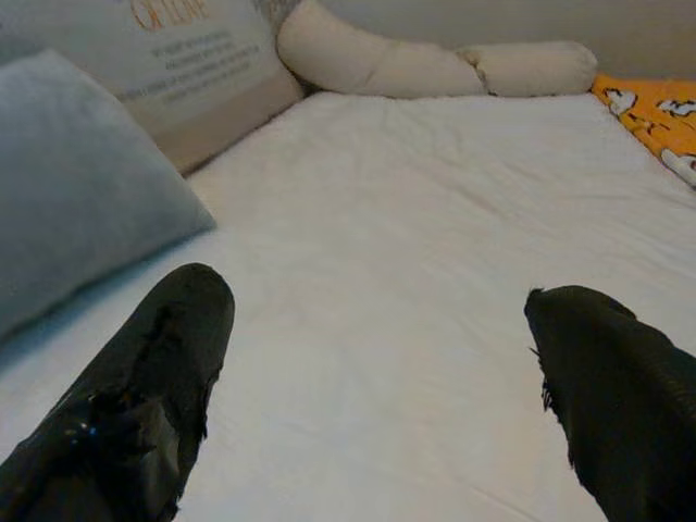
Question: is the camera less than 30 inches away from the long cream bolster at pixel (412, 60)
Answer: no

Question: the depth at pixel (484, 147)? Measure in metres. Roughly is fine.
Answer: Approximately 0.75 metres.

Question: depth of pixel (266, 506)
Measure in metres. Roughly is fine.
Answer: Depth: 0.27 metres.

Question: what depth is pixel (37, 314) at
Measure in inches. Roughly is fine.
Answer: Maybe 15 inches.

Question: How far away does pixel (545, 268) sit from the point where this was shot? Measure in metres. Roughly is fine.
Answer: 0.46 metres, roughly.

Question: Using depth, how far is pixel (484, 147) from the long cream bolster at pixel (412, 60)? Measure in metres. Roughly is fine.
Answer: It comes to 0.41 metres.

